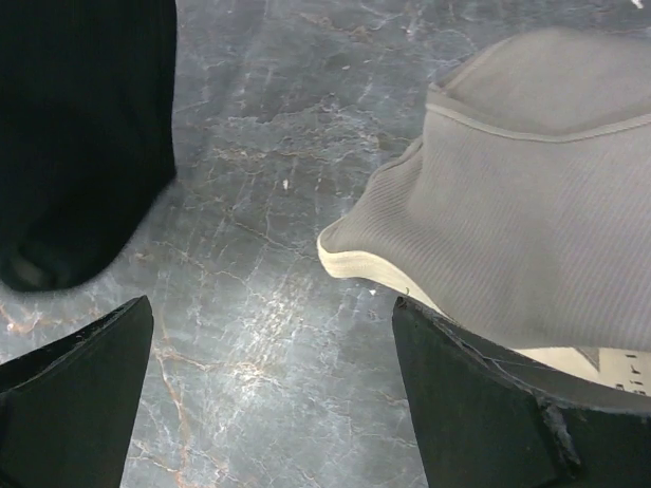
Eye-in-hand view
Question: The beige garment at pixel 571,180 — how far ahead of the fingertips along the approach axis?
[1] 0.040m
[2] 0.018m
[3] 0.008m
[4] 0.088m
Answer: 1

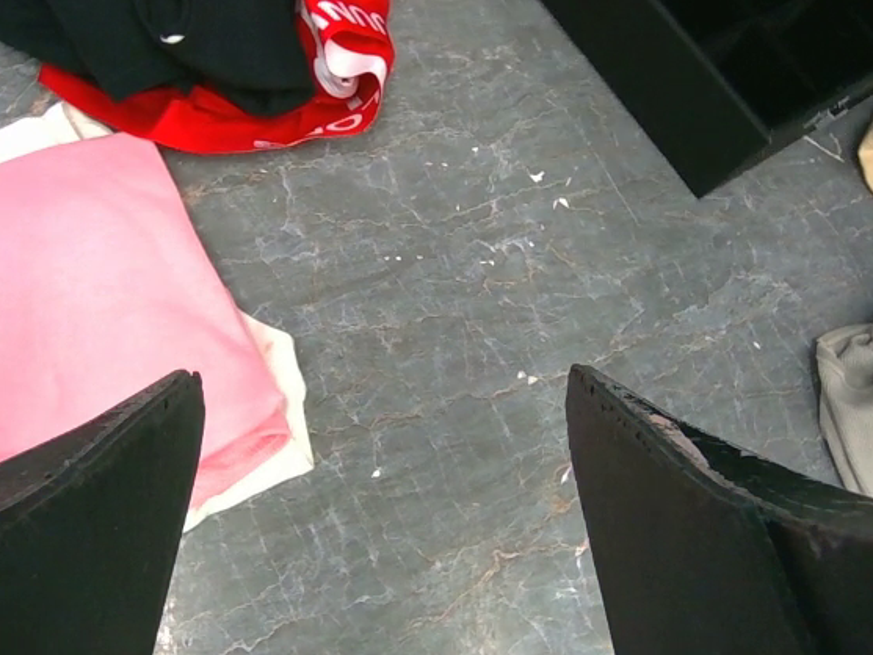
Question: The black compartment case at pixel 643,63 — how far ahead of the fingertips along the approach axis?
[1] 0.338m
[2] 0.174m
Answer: 1

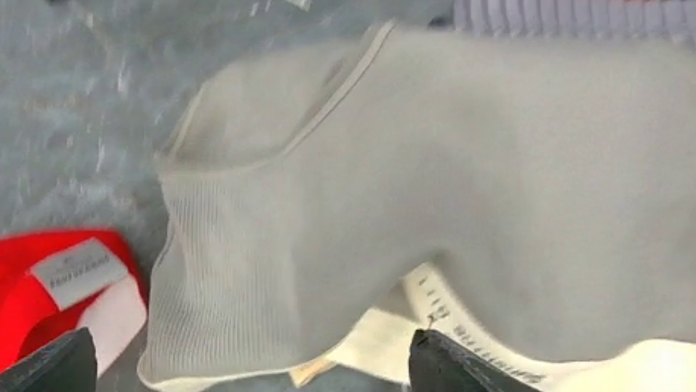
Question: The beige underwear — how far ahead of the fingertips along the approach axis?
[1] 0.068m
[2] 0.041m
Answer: 1

